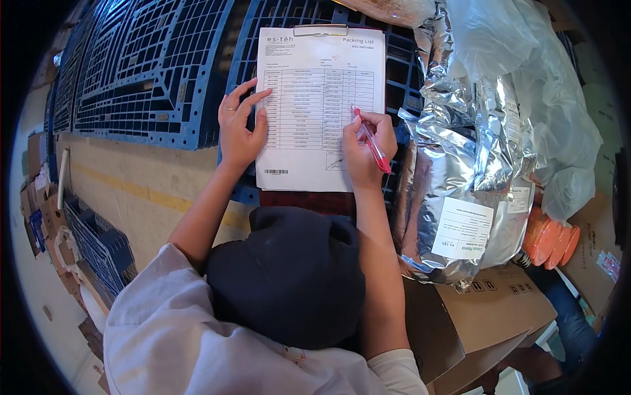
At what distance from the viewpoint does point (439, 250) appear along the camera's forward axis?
238 mm

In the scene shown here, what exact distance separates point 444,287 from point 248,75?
0.61 meters

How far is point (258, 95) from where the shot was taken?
278mm

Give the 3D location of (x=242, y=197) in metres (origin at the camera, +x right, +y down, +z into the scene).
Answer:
(-0.151, -0.002, 0.378)

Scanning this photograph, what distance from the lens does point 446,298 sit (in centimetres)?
34.2

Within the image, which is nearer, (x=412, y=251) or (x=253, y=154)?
(x=412, y=251)

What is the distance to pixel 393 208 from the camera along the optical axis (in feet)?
1.13

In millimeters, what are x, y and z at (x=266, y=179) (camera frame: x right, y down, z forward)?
(-93, -34, 350)

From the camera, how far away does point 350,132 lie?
27.7 centimetres

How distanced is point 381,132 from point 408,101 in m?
0.11

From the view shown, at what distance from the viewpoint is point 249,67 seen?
29.3 cm

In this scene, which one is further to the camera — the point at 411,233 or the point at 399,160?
the point at 399,160

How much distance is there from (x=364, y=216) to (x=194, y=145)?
357mm

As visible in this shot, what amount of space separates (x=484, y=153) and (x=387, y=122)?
0.15 meters

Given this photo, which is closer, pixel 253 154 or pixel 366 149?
pixel 366 149

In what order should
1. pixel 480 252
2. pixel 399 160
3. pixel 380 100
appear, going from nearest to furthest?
pixel 480 252 → pixel 380 100 → pixel 399 160

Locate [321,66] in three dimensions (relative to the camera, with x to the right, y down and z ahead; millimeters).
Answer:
(3, -218, 282)

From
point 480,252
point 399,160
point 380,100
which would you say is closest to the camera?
point 480,252

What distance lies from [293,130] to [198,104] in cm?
21.2

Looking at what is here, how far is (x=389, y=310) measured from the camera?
10.53 inches

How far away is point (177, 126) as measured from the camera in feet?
1.12

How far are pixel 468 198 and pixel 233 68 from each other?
44.1 centimetres

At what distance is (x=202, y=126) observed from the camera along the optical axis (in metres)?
0.35
